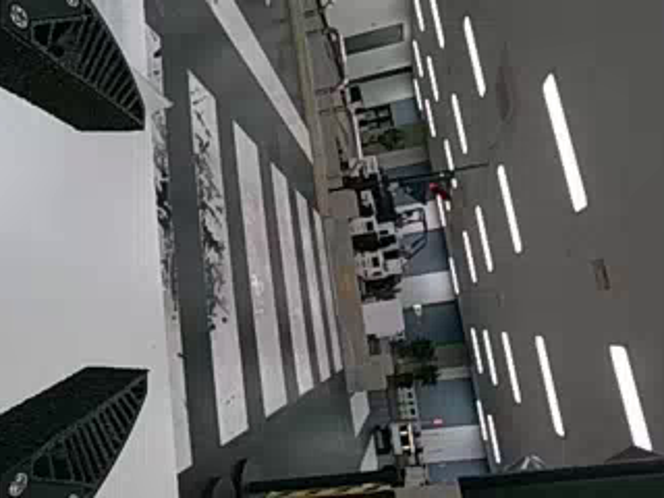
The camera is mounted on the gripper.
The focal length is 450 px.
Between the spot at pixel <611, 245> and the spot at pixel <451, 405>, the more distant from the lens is the spot at pixel <451, 405>.
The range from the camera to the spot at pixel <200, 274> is 8.2 feet.
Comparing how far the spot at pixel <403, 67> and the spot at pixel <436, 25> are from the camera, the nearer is the spot at pixel <436, 25>.
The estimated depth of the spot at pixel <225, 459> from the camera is 7.9 feet.
